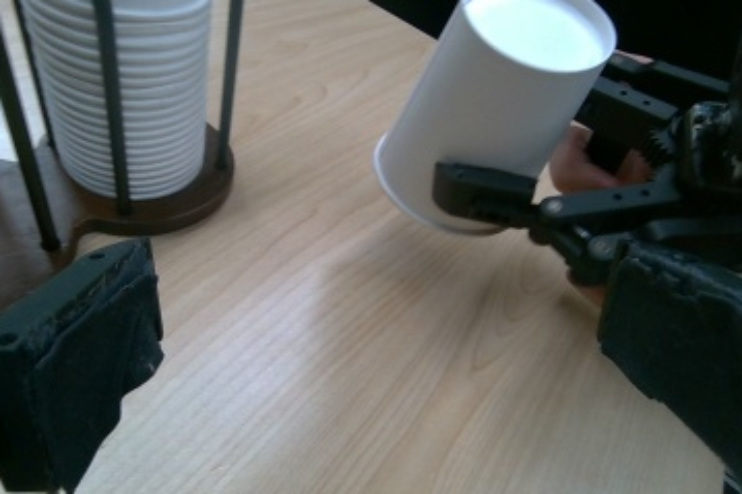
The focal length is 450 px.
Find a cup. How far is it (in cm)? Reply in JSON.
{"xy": [526, 48], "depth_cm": 16.2}
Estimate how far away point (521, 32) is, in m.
0.17
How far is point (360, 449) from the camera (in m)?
0.19
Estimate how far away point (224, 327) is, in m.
0.21
